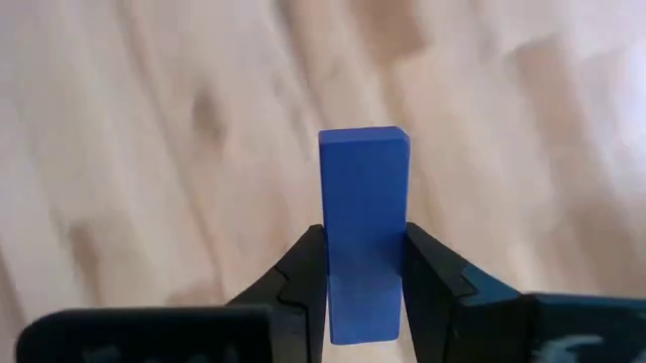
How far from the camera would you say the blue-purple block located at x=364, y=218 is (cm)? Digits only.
9.3
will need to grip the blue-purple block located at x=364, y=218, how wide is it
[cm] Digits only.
2.3
